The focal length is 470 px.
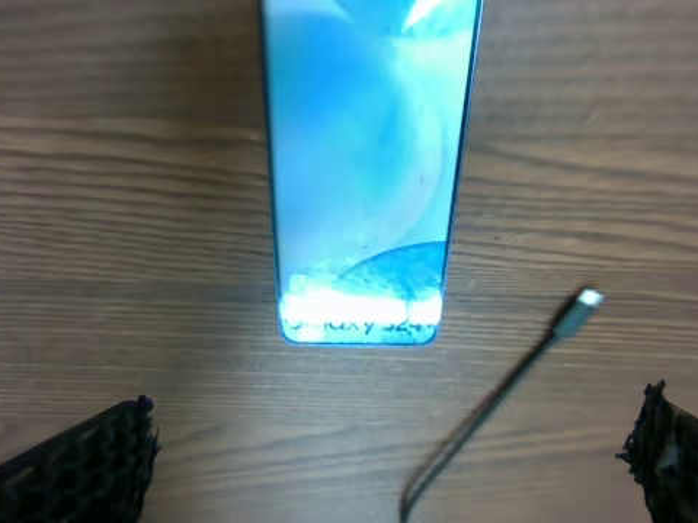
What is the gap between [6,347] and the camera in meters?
0.24

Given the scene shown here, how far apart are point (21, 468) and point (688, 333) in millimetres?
280

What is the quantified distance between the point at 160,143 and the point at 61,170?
0.140 feet

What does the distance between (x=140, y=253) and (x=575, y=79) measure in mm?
194

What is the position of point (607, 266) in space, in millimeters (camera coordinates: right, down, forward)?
(123, 2, 216)

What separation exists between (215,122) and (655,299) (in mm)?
220

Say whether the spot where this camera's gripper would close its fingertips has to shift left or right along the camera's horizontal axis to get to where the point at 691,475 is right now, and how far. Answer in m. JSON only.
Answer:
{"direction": "right", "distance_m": 0.052}

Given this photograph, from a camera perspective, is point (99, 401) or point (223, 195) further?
point (99, 401)

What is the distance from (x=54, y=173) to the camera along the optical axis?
19.6cm

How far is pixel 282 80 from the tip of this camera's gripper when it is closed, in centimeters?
12.7

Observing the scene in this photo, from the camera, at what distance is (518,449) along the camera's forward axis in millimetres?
278

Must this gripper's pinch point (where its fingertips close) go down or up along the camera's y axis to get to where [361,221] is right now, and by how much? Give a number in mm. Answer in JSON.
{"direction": "up", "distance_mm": 50}

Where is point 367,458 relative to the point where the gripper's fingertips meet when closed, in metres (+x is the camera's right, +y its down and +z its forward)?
(0.006, 0.083, 0.184)

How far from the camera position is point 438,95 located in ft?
0.56

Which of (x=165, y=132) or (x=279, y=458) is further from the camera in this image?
(x=279, y=458)

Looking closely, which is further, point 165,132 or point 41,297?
point 41,297

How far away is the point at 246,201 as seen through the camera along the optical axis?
201mm

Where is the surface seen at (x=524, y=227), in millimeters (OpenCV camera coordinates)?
(79, -15, 207)

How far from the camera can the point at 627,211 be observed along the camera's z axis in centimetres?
20.3

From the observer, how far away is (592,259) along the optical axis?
21.5cm

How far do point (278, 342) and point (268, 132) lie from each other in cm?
10.5

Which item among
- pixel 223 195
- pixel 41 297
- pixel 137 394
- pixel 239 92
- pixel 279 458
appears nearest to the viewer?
pixel 239 92

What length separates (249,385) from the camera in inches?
9.92

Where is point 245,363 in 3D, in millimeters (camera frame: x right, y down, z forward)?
(-53, 52, 245)

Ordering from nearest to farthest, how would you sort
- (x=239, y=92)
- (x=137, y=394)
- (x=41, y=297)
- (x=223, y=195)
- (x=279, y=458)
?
(x=239, y=92), (x=223, y=195), (x=41, y=297), (x=137, y=394), (x=279, y=458)

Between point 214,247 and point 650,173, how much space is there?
7.56 inches

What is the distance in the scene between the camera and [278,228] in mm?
200
